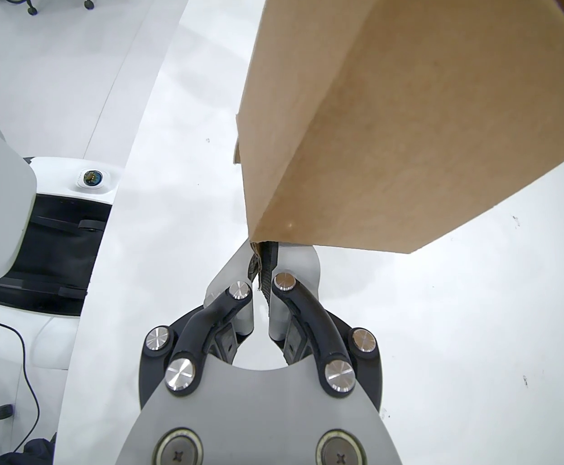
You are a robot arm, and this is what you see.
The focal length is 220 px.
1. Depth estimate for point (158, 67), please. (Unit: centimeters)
99.4 cm
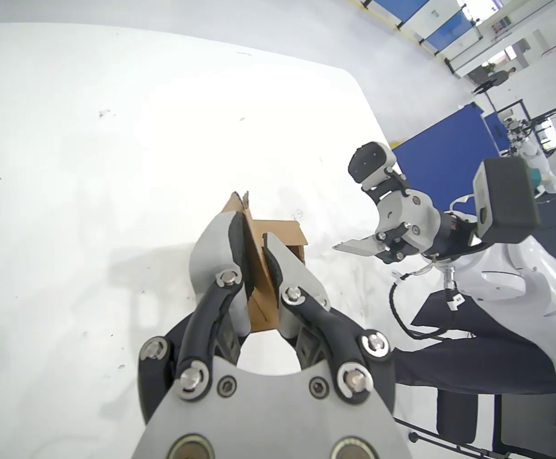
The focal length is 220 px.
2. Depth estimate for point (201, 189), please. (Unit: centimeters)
25.8 cm
